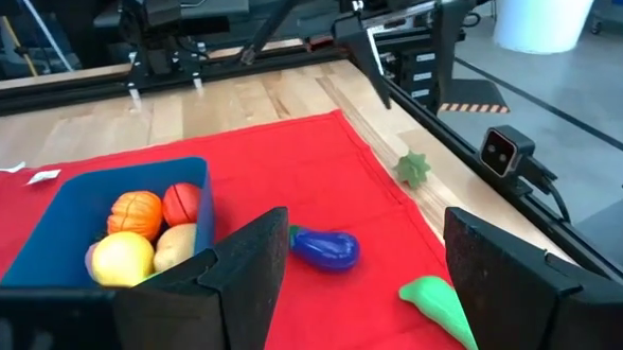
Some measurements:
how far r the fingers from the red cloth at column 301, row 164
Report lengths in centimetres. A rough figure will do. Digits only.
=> 32
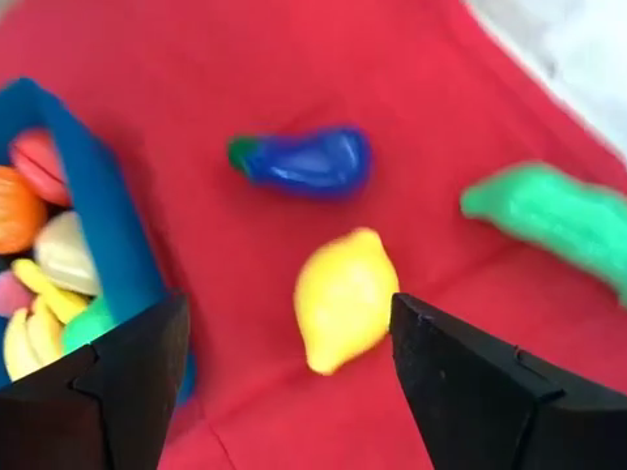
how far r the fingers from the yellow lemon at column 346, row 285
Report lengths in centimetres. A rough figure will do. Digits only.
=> 6
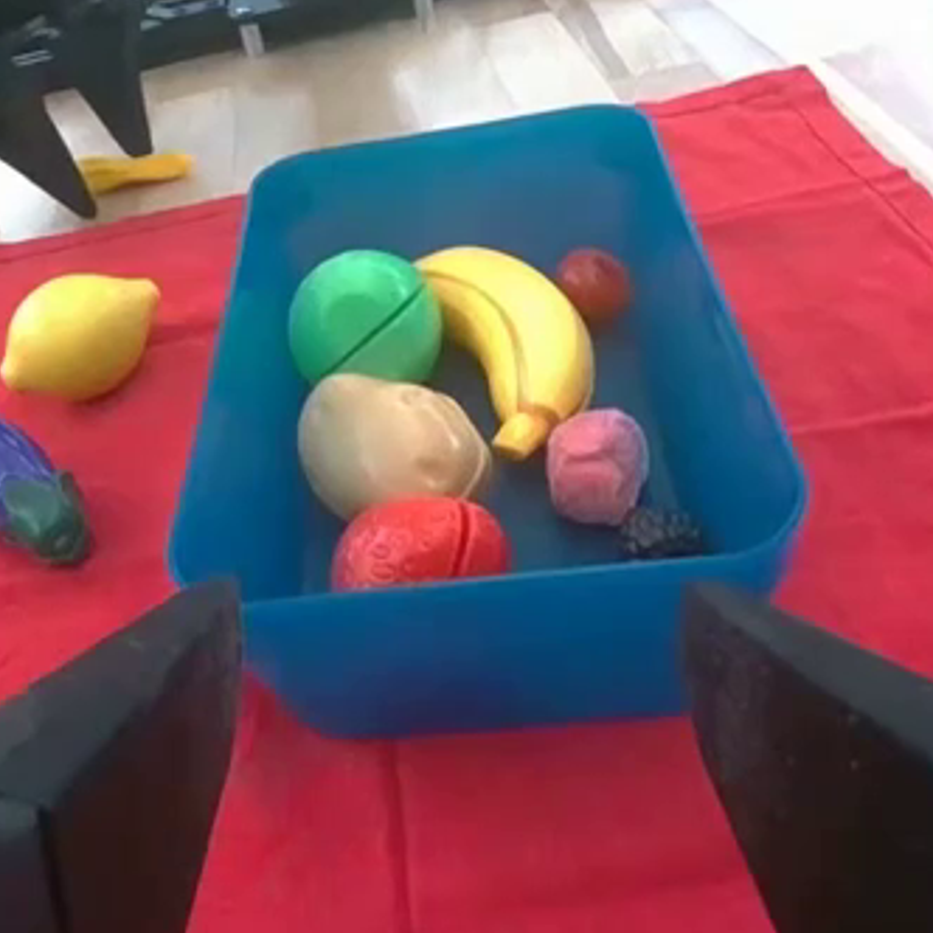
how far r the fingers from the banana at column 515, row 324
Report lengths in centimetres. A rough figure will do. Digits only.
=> 18
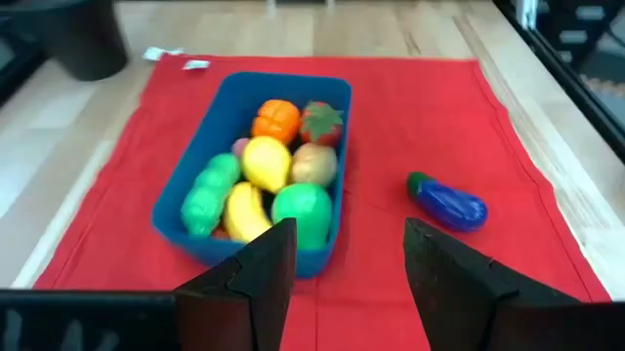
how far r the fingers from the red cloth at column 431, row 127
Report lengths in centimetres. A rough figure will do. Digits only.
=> 29
